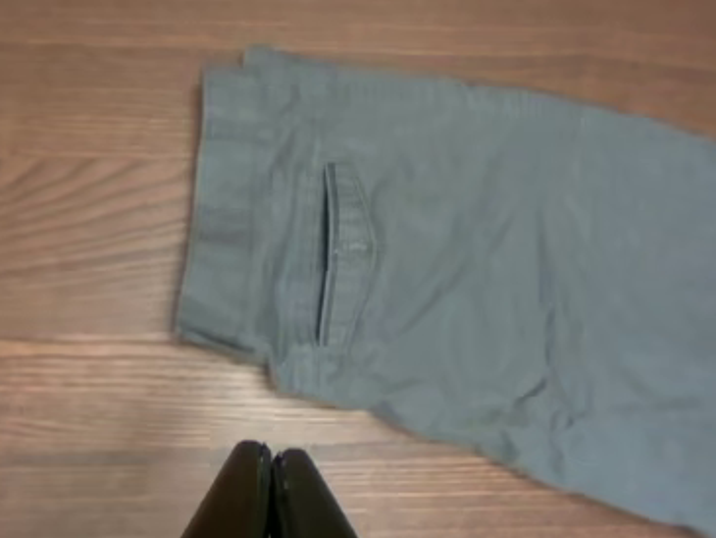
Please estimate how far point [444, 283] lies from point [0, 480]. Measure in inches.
About 12.0 in.
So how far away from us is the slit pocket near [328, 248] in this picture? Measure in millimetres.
About 412 mm.
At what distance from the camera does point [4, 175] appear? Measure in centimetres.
About 40.3 cm.
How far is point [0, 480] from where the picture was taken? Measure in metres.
About 0.365 m.
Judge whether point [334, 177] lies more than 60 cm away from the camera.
No.
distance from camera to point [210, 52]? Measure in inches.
About 18.1 in.
